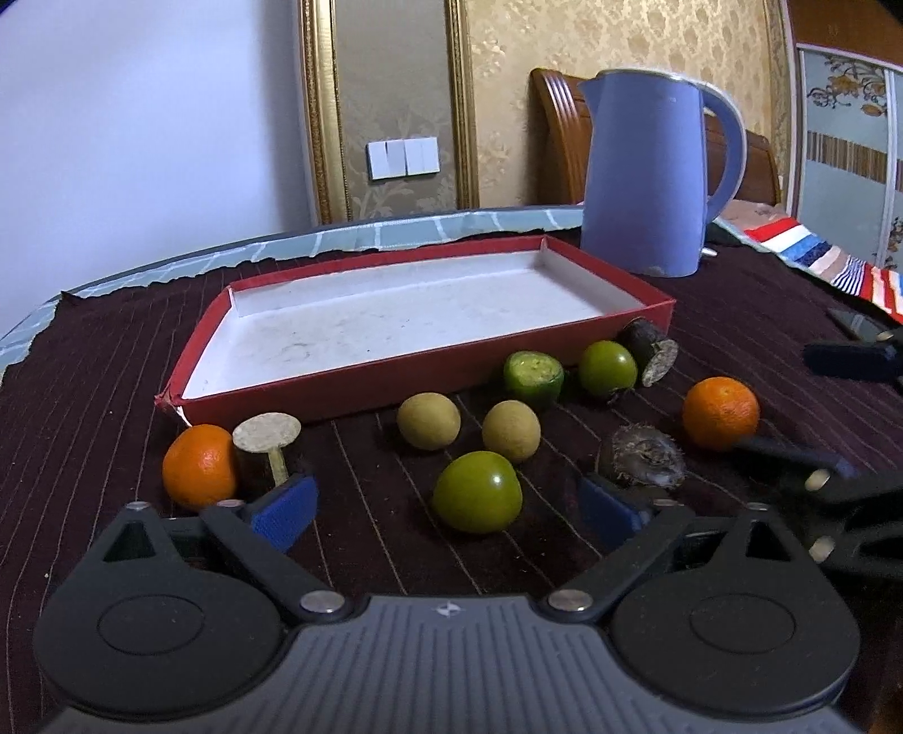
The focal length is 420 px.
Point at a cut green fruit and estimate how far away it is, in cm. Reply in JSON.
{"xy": [534, 375], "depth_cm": 21.5}
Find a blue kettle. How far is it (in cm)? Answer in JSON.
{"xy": [650, 207], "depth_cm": 38.2}
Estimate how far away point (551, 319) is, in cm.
31.5
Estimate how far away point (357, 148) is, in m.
0.84
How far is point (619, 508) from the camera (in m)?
0.10
